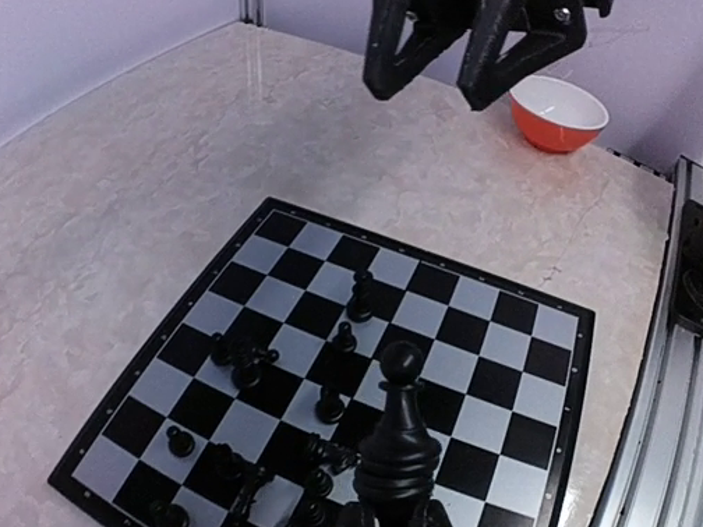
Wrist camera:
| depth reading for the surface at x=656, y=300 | 0.381 meters. |
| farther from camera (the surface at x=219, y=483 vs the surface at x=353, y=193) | The surface at x=353, y=193. |
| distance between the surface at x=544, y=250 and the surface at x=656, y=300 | 0.115 meters. |
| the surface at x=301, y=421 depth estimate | 0.280 meters. |
